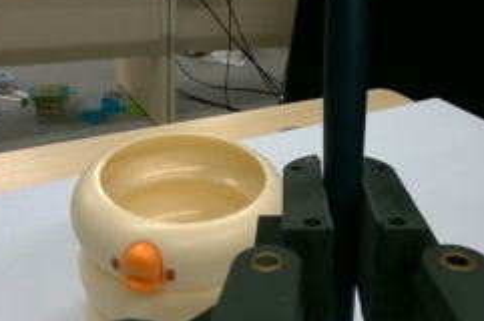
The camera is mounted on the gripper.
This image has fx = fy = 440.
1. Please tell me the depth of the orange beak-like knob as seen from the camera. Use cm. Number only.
16.9
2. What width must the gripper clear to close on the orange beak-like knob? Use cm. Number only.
1.6
